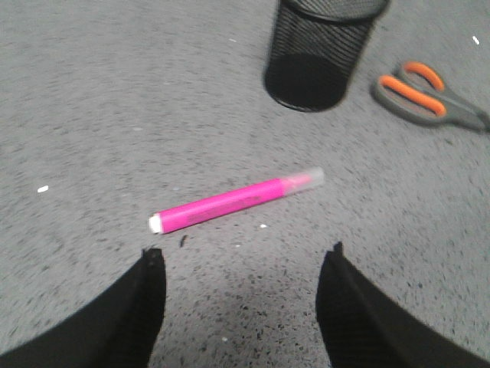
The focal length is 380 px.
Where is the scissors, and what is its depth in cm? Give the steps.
Position in the image: (417, 95)
Endpoints: (390, 75), (471, 129)
Span in pixels = √((471 − 390)² + (129 − 75)²) = 97 px
Actual span ≈ 8.5 cm
Distance = focal length × actual span ÷ span in pixels = 380 × 8.5 ÷ 97 = 33.3 cm
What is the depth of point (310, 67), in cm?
30.7
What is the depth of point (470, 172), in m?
0.311
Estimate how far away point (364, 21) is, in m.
0.269
